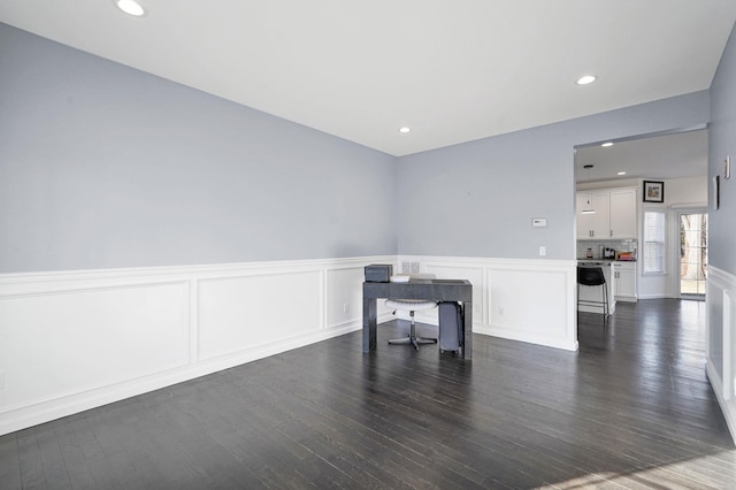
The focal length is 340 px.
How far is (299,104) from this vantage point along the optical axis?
133 inches

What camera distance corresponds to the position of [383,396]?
2.65 metres

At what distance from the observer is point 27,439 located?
209 centimetres

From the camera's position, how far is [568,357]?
3.54 meters

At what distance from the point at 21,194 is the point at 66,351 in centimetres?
110

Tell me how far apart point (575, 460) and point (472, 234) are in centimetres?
305

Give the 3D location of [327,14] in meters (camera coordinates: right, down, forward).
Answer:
(-0.25, -1.41, 2.05)

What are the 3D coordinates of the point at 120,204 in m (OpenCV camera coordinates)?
(-1.93, -0.32, 2.61)

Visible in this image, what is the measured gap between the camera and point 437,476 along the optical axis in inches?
68.3

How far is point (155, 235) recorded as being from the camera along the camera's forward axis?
9.18 ft

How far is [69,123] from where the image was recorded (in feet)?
7.83

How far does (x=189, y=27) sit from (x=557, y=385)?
385 cm

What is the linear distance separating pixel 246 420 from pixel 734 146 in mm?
3708

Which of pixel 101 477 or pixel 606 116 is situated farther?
pixel 606 116

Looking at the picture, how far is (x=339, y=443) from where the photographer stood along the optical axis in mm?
2039

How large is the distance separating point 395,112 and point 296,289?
7.39ft

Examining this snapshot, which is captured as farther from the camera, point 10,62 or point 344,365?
point 344,365

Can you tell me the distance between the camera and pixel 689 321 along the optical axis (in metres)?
5.11

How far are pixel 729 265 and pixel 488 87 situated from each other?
2.15 meters

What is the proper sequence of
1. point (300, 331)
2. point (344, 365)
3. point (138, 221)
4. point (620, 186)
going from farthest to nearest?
1. point (620, 186)
2. point (300, 331)
3. point (344, 365)
4. point (138, 221)

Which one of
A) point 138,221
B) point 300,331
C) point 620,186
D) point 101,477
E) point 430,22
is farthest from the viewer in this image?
point 620,186

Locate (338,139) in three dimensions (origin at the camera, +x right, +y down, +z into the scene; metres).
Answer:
(-0.39, -1.39, 4.43)

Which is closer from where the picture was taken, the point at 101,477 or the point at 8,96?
the point at 101,477
